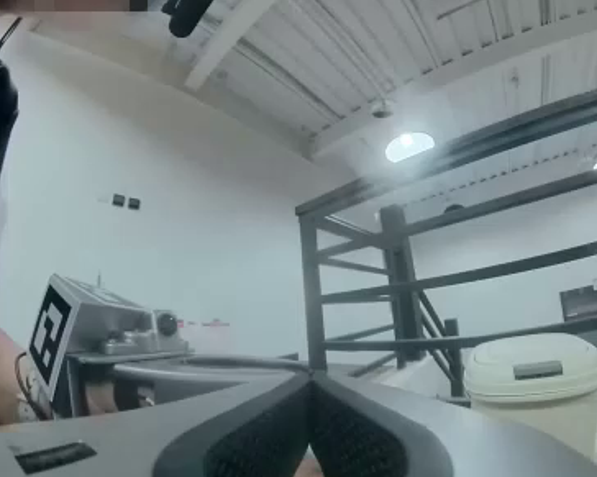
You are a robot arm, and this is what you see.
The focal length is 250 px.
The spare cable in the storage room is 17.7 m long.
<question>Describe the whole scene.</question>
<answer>The view looks up from a gripper into a room with pale walls and a high ceiling with exposed beams and a bright lamp. A dark railing-like frame stands on the right near a cream container with a lid. On the left is a device with a black and white square marker.</answer>
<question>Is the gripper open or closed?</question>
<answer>Nearly closed</answer>
<question>How far away from the viewer does point (528, 133) sit, in m?</question>
<answer>Close to 0.54 m.</answer>
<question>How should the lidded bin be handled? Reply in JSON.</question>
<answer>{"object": "lidded bin", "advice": "Keep it upright and move it gently so the lid stays on."}</answer>
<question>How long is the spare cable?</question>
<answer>The spare cable is 17.7 m long.</answer>
<question>Say the depth of the plain white wall at pixel (166, 241). Answer in m.</question>
<answer>Estimated at 2.05 m.</answer>
<question>Point (458, 53) closer than point (176, 397)?</question>
<answer>No</answer>
